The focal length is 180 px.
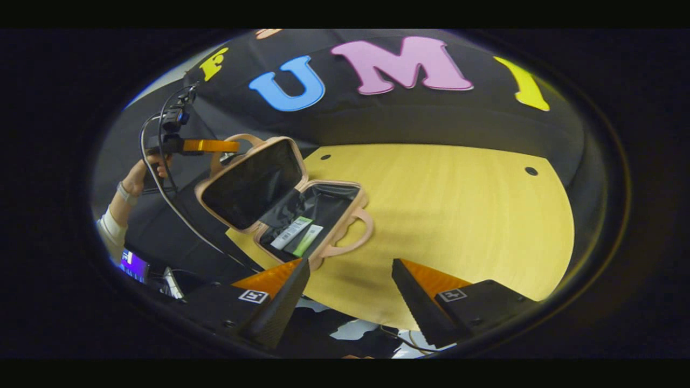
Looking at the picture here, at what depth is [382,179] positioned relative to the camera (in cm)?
55.7

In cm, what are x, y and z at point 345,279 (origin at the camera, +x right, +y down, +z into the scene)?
(0.0, 20.2, 33.8)

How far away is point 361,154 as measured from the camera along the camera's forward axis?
0.727 meters

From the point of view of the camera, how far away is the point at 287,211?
1.684ft

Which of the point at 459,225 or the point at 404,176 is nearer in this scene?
the point at 459,225

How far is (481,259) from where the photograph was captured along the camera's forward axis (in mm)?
253

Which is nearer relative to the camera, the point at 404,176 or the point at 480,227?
the point at 480,227

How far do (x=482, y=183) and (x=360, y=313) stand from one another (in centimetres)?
50.1

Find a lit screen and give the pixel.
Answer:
(132,265)

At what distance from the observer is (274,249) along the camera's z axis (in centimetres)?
43.1

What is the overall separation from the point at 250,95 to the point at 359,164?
2.125 feet

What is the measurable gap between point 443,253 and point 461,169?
0.333 metres

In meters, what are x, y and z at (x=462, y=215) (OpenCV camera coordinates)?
(0.287, 0.048, 0.349)

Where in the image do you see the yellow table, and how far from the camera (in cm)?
(459, 215), 35.3 cm

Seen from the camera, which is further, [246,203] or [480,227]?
[246,203]

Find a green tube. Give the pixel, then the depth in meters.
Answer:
[308,240], 0.445 meters

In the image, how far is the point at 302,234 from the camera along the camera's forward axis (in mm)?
466

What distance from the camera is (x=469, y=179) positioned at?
16.47 inches

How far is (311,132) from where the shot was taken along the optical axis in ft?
2.545

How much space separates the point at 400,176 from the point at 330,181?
0.744ft
